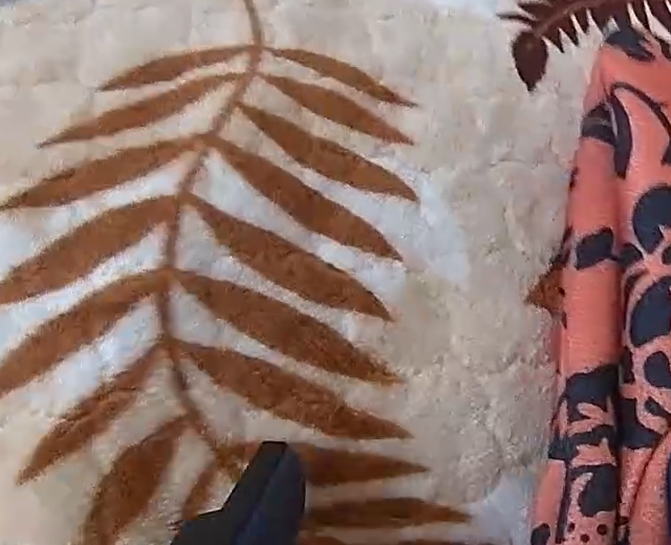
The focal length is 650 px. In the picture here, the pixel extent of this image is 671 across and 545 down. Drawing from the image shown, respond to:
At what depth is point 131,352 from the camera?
0.134 metres

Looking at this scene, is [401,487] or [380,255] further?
[380,255]

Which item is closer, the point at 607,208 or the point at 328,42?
the point at 607,208

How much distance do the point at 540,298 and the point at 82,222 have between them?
121 millimetres

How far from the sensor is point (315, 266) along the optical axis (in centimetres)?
15.6

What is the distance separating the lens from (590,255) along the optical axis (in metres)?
0.142

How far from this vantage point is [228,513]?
0.095 m

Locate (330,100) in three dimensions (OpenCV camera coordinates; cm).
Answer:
(-0.3, -4.9, 18.2)

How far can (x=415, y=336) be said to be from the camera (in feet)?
0.508

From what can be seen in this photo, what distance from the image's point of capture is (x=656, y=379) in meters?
0.121

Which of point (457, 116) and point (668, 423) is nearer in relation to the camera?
point (668, 423)

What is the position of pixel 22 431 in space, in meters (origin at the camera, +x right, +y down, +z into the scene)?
(-0.067, 0.031, 0.120)

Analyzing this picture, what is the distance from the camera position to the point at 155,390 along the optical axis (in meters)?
0.132

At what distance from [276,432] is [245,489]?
0.034m

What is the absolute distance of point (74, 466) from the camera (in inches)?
4.72

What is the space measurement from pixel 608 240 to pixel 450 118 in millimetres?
71

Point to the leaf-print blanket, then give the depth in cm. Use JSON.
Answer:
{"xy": [86, 151], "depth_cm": 15.4}

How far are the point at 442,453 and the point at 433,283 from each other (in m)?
0.044
